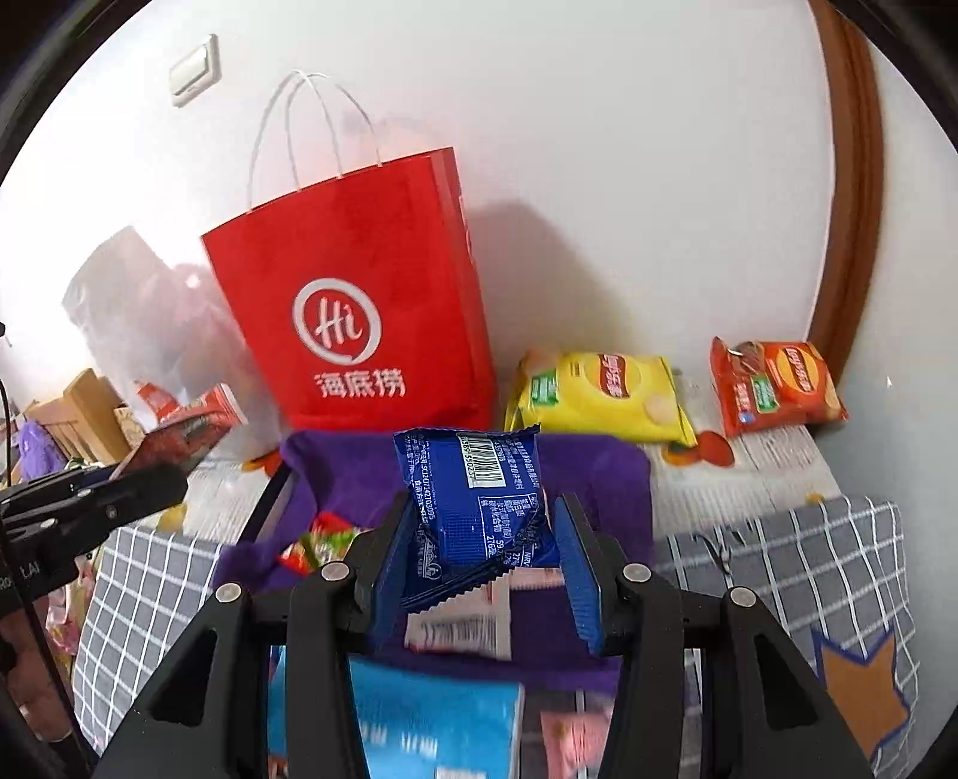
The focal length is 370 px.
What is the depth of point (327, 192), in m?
0.210
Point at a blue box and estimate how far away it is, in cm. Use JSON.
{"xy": [431, 719], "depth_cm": 14.0}
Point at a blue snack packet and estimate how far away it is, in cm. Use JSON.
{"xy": [479, 510], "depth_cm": 10.8}
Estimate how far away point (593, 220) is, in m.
0.338
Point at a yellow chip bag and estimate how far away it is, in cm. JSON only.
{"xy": [599, 396], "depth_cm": 34.4}
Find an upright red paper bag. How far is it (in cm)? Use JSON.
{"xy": [360, 300], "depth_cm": 27.1}
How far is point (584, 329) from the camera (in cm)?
41.6
